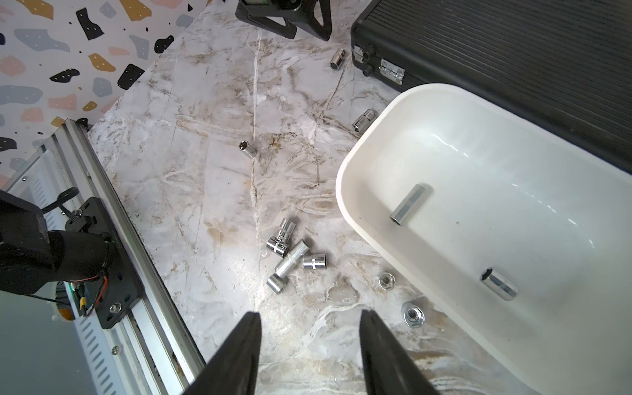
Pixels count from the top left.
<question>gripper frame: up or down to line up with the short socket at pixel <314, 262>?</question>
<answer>Down.</answer>
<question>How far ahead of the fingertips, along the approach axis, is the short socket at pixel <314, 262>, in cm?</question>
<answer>Roughly 13.4cm.</answer>
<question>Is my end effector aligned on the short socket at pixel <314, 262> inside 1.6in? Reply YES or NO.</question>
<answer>NO.</answer>
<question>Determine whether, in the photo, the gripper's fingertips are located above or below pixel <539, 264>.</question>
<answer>Below.</answer>
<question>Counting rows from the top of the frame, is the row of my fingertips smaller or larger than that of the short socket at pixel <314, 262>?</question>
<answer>Larger.</answer>
